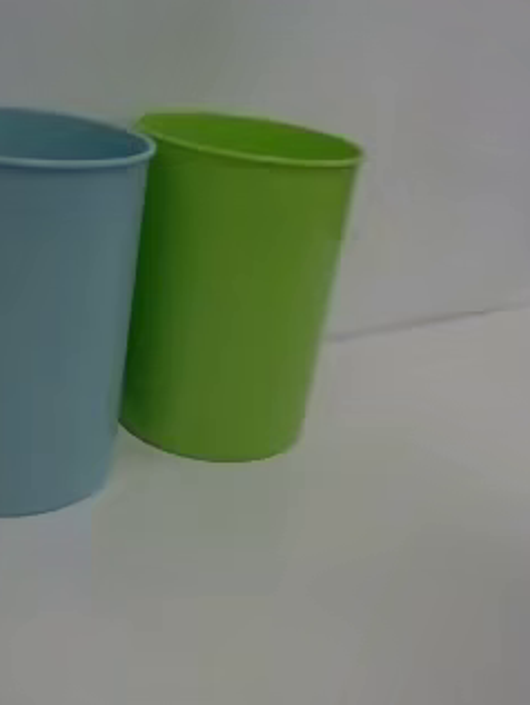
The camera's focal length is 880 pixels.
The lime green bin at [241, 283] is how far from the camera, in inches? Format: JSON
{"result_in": 22.9}

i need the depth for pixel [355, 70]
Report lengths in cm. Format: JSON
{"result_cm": 74.7}

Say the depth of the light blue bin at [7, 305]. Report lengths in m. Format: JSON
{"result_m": 0.478}

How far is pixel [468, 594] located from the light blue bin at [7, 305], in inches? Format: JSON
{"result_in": 12.7}

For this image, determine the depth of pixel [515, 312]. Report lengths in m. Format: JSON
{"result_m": 1.049}

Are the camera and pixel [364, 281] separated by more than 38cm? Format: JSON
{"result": true}

